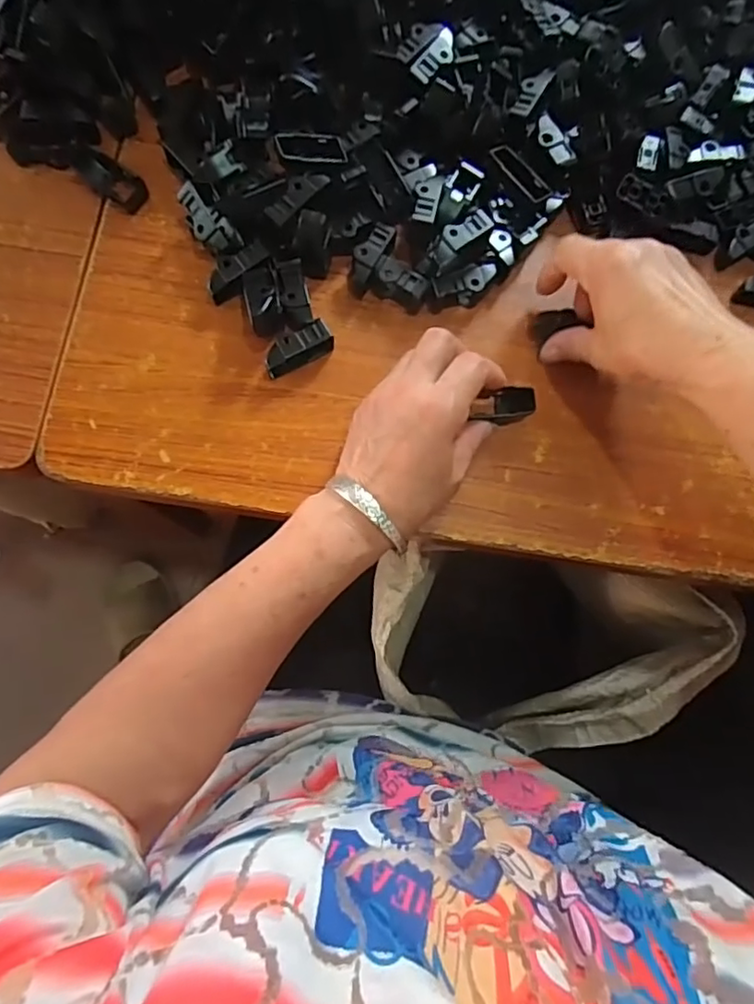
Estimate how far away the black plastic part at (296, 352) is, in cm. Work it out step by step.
Edges: (266, 367), (332, 334)
Actual size ~ 5.1 cm
Size in the image = sqrt((332 - 266)**2 + (367 - 334)**2) = 74 px
Focal length ~ 590 px
Distance = focal length * actual size / size in the image = 590 * 5.1 / 74 = 40.7 cm
